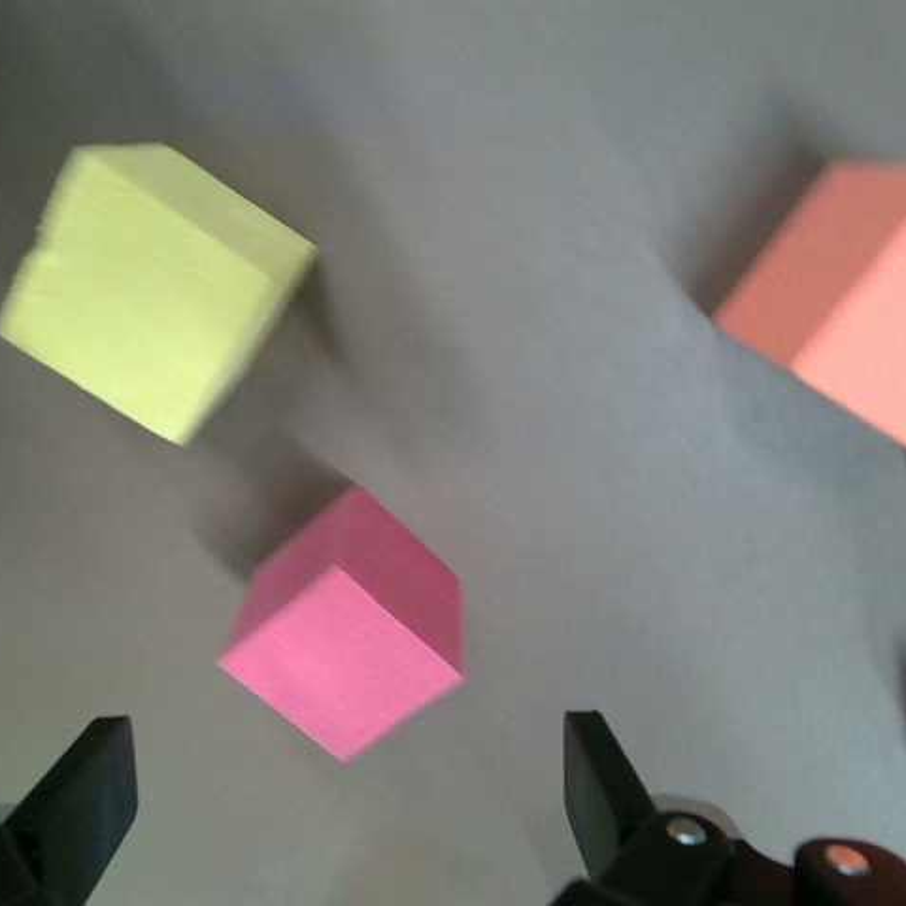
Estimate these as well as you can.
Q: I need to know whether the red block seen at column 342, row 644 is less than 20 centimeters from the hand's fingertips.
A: yep
